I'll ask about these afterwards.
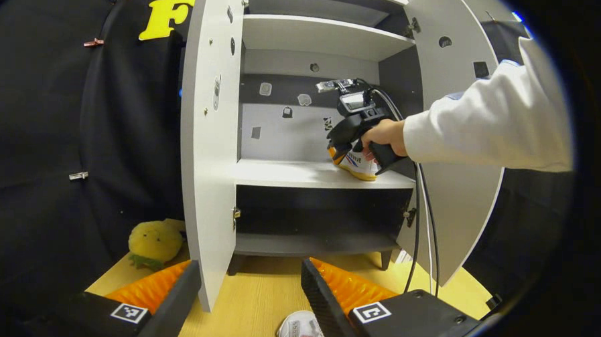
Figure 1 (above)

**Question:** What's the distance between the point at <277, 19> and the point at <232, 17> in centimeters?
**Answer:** 18.9 centimeters

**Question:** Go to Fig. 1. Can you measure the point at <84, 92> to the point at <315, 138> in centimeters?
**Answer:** 104.7 centimeters

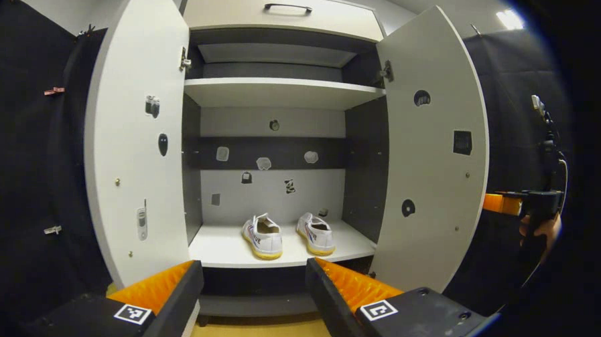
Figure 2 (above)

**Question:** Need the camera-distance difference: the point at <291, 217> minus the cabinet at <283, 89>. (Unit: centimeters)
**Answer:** 24.8 centimeters

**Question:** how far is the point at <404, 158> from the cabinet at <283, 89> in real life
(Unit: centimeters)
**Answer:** 34.0 centimeters

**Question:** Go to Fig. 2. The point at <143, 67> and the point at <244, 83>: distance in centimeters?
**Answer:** 26.3 centimeters

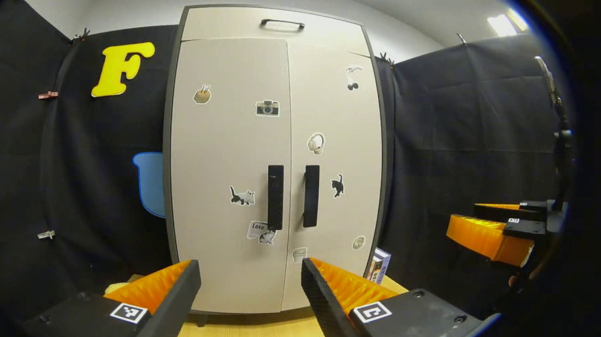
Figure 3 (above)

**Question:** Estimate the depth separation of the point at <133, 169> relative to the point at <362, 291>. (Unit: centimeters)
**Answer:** 58.7 centimeters

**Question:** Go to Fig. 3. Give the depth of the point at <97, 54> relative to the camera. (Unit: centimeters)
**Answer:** 54.5 centimeters

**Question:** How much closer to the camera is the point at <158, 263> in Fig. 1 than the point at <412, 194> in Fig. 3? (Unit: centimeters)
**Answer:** 62.7 centimeters

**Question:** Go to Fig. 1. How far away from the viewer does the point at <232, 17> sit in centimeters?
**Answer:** 27.9 centimeters

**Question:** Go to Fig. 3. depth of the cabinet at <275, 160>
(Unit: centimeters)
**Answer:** 43.2 centimeters

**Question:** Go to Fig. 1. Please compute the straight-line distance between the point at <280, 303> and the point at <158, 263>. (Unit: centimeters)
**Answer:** 36.3 centimeters

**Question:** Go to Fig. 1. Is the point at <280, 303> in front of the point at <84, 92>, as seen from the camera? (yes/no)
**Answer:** Yes

